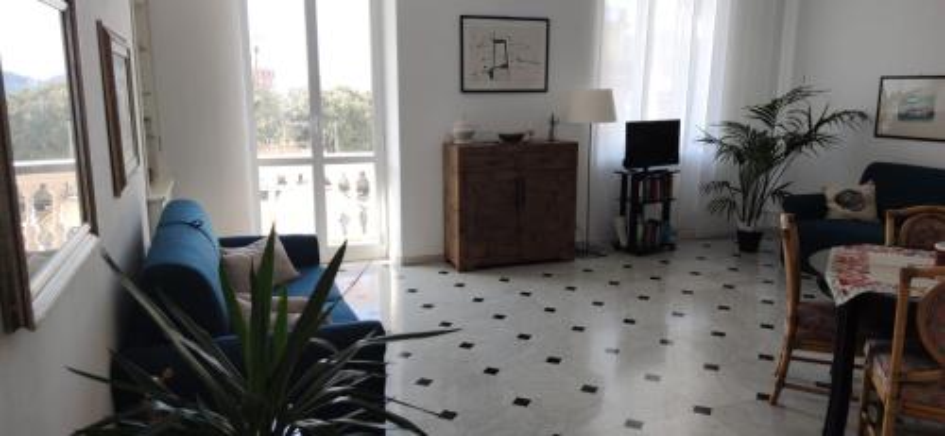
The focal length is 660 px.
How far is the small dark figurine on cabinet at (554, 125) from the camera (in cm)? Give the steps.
Endpoints: (555, 113), (549, 141)
True size ≈ 24.7 cm
Size in pixels = √((555 - 549)² + (141 - 113)²) = 29 px
Distance = focal length · true size / size in pixels = 660 · 24.7 / 29 = 562.1 cm
